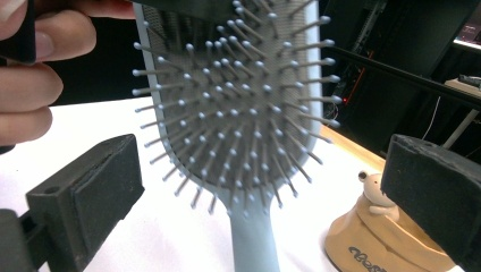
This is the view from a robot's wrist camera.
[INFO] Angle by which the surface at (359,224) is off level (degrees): 85
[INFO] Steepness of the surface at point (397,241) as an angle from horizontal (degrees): 83
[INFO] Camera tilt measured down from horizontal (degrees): 31
